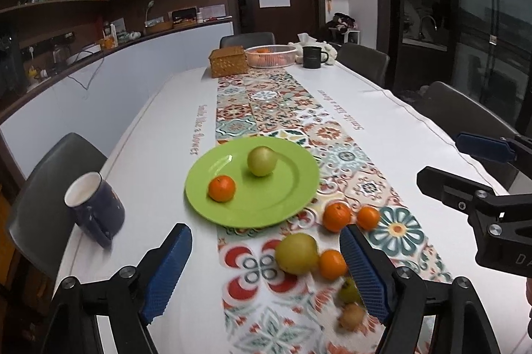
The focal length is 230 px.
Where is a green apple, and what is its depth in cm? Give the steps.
Location: (263, 159)
Opposite edges: (252, 173), (270, 148)
Span in the image = √((270 - 252)² + (173 - 148)²) = 31 px
Physical span ≈ 5.0 cm
Distance = focal length × physical span / span in the image = 230 × 5.0 / 31 = 37.1 cm
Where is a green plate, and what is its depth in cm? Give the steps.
Location: (265, 201)
Opposite edges: (185, 182), (318, 182)
Span in the image = 318 - 185 = 133 px
Physical span ≈ 21.6 cm
Distance = focal length × physical span / span in the image = 230 × 21.6 / 133 = 37.4 cm
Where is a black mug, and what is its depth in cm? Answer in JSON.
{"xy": [98, 209], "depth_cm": 26.7}
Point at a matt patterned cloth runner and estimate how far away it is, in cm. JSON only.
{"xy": [289, 346], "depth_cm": 18.0}
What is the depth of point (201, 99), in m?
0.72
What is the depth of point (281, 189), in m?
0.36
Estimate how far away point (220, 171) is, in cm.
40.4
